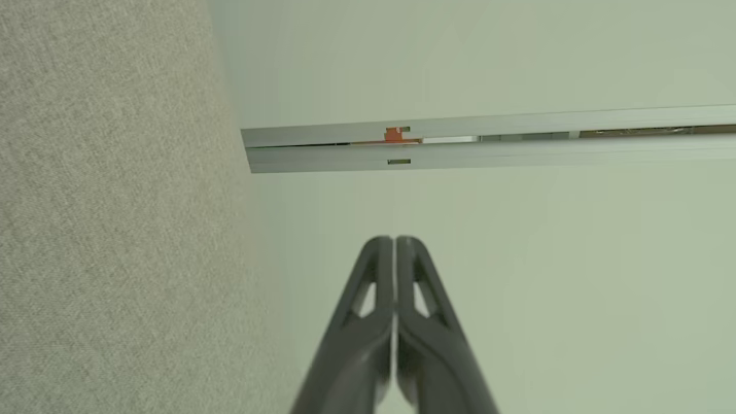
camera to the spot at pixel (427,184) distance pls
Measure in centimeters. About 77.7 cm.
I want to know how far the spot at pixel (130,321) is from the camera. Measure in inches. About 9.5 in.
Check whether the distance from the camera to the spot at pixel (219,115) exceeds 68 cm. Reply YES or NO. NO.
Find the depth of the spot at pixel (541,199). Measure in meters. About 0.782 m.
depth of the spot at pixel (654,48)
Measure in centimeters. About 65.7 cm.
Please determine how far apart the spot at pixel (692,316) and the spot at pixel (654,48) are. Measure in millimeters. About 519 mm.
